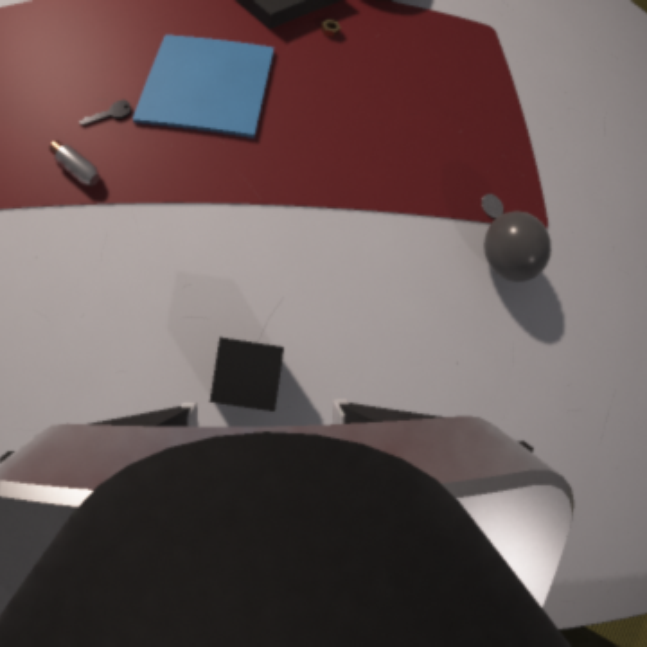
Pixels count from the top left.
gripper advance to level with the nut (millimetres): 245
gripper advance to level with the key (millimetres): 197
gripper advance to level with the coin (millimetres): 200
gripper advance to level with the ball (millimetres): 139
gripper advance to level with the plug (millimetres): 168
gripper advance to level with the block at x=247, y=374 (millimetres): 110
